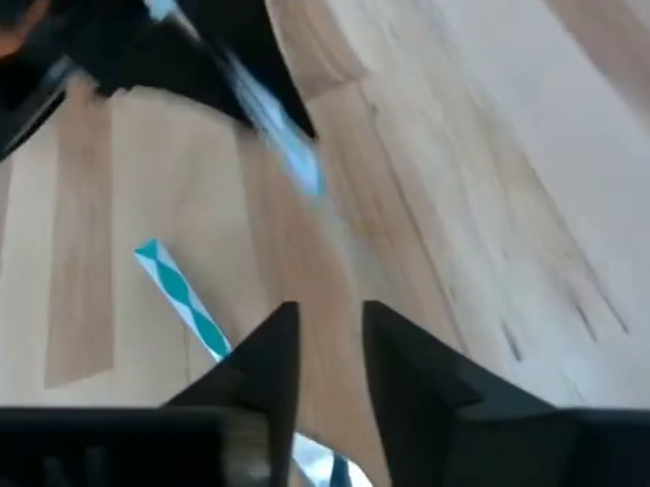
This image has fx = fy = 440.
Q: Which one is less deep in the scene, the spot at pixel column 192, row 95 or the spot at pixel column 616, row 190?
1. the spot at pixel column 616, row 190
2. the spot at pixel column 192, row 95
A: 2
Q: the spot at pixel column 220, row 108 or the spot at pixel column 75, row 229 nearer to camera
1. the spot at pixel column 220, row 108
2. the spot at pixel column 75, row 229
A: 1
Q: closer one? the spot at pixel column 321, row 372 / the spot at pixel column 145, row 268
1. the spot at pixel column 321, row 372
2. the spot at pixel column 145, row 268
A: 1
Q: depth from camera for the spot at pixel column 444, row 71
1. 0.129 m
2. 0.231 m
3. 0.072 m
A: 2
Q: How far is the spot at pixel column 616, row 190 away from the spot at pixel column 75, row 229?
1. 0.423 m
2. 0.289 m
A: 2
